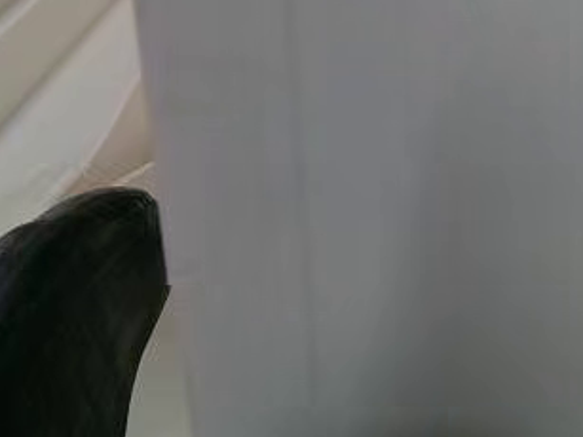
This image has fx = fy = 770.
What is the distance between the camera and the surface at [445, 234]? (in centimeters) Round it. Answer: 6 cm.
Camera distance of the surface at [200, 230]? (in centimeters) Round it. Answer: 7 cm.
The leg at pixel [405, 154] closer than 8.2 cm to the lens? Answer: Yes.
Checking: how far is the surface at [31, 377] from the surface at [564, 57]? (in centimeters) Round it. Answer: 5 cm.
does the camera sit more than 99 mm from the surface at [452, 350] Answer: No.
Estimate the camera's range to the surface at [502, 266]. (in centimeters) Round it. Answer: 6 cm.
